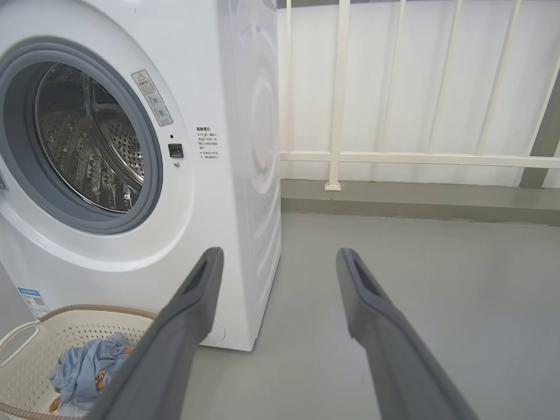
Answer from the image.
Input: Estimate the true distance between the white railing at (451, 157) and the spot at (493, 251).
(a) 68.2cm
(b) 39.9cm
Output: b
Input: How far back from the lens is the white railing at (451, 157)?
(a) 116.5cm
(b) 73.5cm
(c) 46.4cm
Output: a
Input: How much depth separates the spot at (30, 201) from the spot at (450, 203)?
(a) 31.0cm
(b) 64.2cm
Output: b
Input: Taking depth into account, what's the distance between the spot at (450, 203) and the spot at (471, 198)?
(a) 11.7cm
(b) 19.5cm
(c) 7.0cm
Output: a
